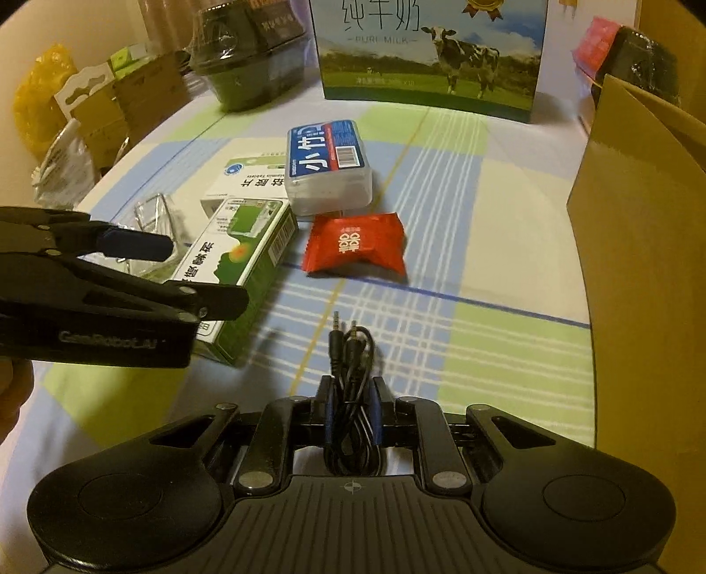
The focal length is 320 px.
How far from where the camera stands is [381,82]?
347mm

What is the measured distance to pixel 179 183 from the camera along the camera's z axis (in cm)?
31.1

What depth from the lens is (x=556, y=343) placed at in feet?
0.573

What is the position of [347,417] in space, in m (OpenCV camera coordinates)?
(-0.002, 0.044, 0.124)

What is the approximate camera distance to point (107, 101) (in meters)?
0.689

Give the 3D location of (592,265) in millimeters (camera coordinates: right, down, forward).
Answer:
(163, -27, 180)

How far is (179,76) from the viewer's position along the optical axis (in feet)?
3.096

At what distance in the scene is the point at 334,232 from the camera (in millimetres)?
212

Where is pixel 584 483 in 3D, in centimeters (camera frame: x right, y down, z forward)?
(4.7, 3.6, 4.7)

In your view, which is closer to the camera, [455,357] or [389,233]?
[455,357]

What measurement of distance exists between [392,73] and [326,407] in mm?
396

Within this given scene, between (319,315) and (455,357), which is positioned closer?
(455,357)

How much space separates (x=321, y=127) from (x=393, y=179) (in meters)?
0.079

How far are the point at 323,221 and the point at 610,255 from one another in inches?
7.54

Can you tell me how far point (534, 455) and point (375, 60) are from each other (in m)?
0.424

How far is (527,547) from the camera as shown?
0.036 meters

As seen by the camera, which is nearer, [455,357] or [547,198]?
[455,357]

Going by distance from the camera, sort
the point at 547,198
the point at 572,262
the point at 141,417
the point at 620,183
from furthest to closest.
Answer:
the point at 547,198 > the point at 572,262 > the point at 141,417 > the point at 620,183

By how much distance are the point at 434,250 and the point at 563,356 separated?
0.366ft

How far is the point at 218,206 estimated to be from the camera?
9.81 inches

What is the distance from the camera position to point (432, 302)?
20.0cm

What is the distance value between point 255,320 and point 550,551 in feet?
0.643

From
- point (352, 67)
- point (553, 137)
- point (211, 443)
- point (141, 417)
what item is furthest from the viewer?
point (352, 67)
